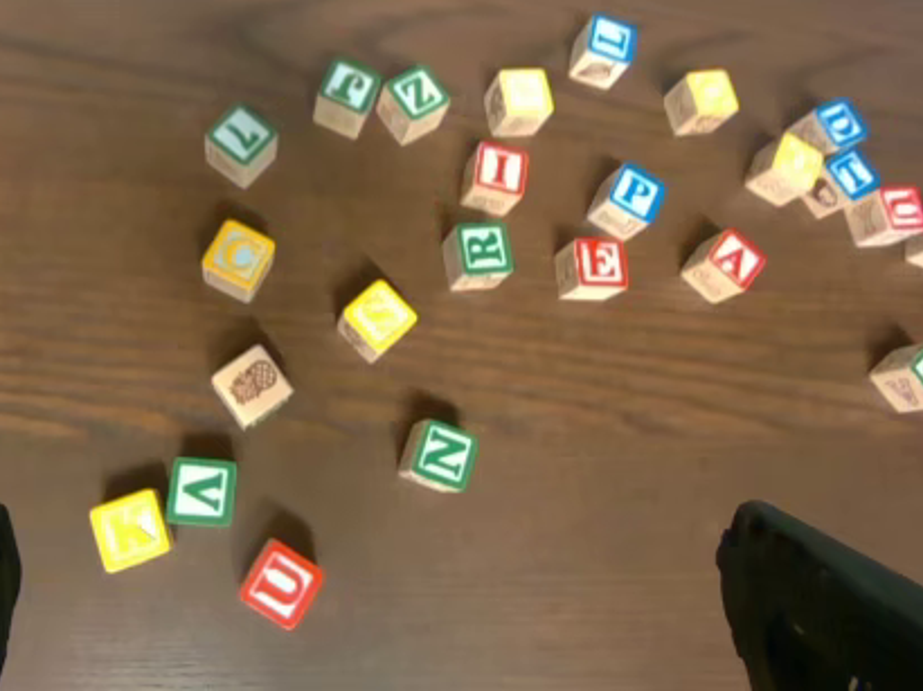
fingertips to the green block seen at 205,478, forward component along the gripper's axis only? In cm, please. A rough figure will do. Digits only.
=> 20
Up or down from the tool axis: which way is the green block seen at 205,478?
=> down
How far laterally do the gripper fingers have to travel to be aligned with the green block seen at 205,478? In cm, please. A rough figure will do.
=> left: 8
